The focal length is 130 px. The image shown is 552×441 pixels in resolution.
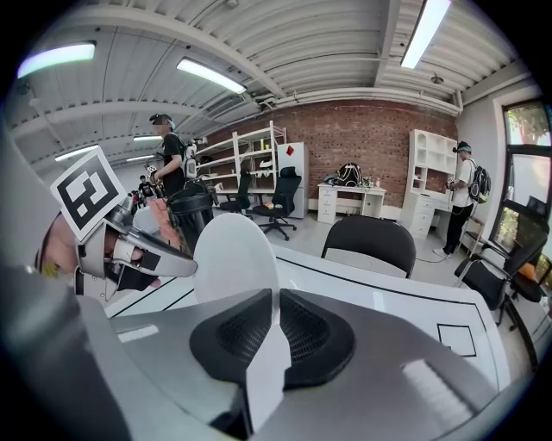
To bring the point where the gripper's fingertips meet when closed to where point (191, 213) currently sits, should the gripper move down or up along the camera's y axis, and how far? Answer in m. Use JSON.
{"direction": "up", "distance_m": 0.073}

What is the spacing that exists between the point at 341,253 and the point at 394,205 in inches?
72.42

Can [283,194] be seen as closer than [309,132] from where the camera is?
Yes

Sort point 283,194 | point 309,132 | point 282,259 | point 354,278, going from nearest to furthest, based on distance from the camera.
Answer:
1. point 354,278
2. point 282,259
3. point 283,194
4. point 309,132

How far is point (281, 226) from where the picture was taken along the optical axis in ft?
7.702

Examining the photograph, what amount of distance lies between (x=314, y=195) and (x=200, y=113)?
3.410 meters

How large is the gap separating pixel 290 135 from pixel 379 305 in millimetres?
3240

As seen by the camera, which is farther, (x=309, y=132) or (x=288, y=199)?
(x=309, y=132)

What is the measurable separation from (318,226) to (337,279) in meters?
2.190

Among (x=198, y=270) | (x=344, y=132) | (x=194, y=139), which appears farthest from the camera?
(x=194, y=139)

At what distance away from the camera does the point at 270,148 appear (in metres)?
2.385

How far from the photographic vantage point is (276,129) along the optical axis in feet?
7.496

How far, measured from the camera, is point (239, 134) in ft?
10.214

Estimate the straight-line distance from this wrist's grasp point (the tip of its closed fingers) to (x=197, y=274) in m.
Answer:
0.126

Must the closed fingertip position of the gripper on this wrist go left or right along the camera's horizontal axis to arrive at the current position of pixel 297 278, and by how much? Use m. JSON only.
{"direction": "right", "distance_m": 0.054}

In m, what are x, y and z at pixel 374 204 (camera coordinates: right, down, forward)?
(1.921, -0.383, 2.173)

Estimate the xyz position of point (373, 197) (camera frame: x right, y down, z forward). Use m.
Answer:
(1.871, -0.513, 2.155)

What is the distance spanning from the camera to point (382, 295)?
0.635 ft

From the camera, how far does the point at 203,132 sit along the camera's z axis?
3.536m

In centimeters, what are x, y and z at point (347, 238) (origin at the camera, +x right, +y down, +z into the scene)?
(34.8, 6.9, 59.0)

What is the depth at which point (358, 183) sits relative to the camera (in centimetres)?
191.9

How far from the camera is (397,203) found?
2073 mm

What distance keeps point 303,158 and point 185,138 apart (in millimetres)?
4609

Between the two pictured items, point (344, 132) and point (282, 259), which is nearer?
point (282, 259)

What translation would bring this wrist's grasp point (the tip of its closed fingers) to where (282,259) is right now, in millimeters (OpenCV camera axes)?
(23, 40, 225)

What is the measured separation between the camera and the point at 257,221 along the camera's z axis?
2.689m

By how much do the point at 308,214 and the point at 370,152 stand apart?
6.040 ft
